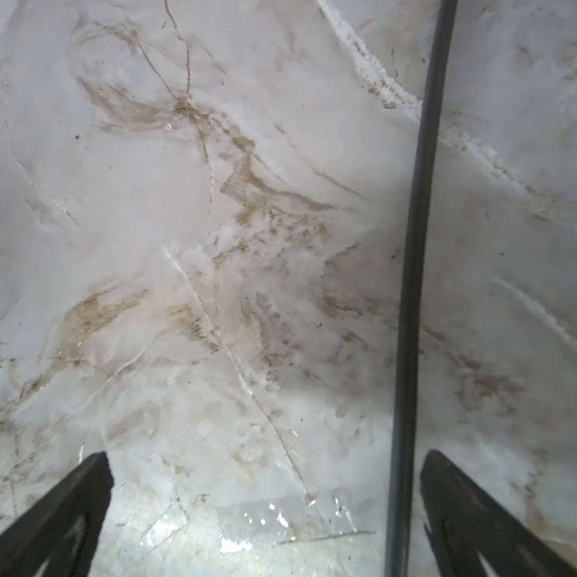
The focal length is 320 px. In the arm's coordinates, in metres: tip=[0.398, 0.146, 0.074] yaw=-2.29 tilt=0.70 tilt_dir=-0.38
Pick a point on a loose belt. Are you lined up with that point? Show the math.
Loose belt: pixel (415, 249)
Where the gripper would land if lowered straight down: (300, 429)
Gap right in the picture ≈ 0.054 m
Gap up in the picture ≈ 0.075 m
Picture right, in the arm's axes = (cos(yaw), sin(yaw)) = (cos(-2.29), sin(-2.29)) = (-0.659, -0.752)
Picture up, in the arm's axes = (-sin(yaw), cos(yaw)) = (0.752, -0.659)
Move = gap right × picture right + gap up × picture up = 0.054 × (-0.659, -0.752) + 0.075 × (0.752, -0.659) = (0.021, -0.090) m
New position = tip + move = (0.398, 0.146) + (0.021, -0.090) = (0.419, 0.056) m
Distance to move = √(0.021² + (-0.090)²) = 0.092 m
Lined up (within 0.02 m)? 0.092 ≥ 0.02, so no
